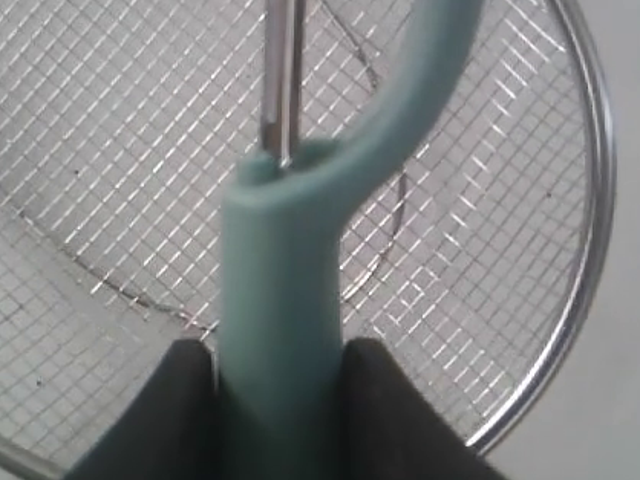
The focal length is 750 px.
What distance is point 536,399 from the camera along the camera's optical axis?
26.1 centimetres

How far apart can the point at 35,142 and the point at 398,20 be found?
135mm

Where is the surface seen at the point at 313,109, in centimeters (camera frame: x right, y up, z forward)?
(-0.2, 4.6, 26.5)

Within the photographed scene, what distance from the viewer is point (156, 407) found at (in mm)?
94

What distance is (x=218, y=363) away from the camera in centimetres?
10.8

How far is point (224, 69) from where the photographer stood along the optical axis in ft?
0.86

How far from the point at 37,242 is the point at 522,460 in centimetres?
18.3

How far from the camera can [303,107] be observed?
0.27 meters

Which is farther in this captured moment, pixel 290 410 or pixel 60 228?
pixel 60 228

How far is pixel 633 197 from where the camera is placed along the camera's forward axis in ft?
0.85

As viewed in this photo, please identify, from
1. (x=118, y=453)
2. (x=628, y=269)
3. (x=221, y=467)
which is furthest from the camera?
(x=628, y=269)

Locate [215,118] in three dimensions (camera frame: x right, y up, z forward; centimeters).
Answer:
(-3.7, 4.3, 26.4)

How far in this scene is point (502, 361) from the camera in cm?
26.1

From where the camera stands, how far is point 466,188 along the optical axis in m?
0.26

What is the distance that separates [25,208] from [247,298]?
18.8cm

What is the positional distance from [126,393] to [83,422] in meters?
0.02

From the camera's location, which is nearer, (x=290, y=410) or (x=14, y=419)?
(x=290, y=410)

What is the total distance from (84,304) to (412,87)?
0.617 ft

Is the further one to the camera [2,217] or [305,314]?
[2,217]

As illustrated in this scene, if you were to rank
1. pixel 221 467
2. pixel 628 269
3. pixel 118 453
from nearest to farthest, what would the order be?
pixel 118 453 < pixel 221 467 < pixel 628 269

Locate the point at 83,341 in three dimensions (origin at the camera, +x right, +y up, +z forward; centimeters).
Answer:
(-8.4, -3.6, 26.6)

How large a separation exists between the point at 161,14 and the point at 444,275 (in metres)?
0.14

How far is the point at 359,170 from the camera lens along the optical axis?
0.355 ft
